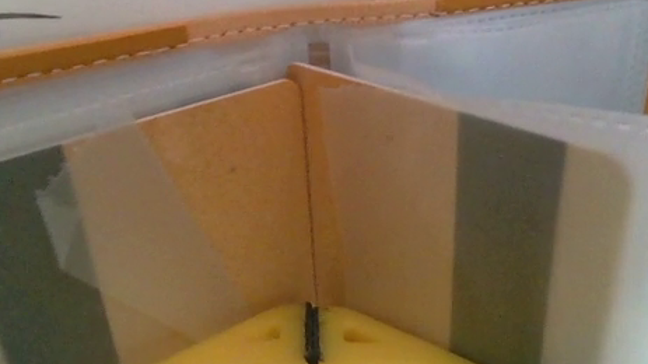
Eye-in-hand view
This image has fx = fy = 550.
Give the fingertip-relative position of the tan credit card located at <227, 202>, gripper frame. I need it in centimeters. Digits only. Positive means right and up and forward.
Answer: (-1.3, +2.7, -0.1)
